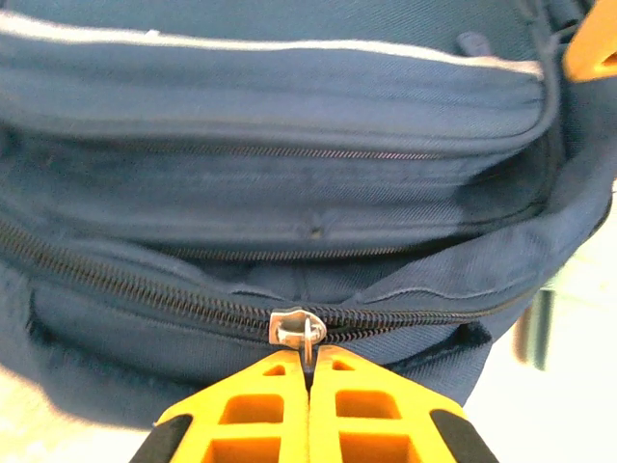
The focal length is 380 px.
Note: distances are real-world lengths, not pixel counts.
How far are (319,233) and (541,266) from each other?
0.073 meters

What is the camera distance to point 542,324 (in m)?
0.209

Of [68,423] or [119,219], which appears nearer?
[119,219]

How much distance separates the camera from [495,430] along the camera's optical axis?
18.8 centimetres

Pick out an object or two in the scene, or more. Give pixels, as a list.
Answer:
- student bag (289,106)

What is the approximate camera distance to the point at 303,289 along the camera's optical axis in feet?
0.432

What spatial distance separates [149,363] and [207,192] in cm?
5.6

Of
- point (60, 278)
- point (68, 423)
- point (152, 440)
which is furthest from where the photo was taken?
point (68, 423)

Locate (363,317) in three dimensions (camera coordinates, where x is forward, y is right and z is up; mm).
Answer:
(98, 15, -23)

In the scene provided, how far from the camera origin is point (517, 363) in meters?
0.200

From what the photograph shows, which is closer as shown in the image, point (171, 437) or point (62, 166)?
point (171, 437)

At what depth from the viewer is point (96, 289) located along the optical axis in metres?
0.106

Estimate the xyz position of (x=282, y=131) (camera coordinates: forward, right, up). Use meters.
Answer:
(0.118, -0.007, 0.030)

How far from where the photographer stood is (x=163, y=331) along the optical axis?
10.7cm

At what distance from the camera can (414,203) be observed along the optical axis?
13.6cm

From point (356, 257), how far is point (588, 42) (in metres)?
0.103

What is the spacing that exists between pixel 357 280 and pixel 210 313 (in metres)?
0.056

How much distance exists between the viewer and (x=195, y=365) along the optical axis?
0.362 ft
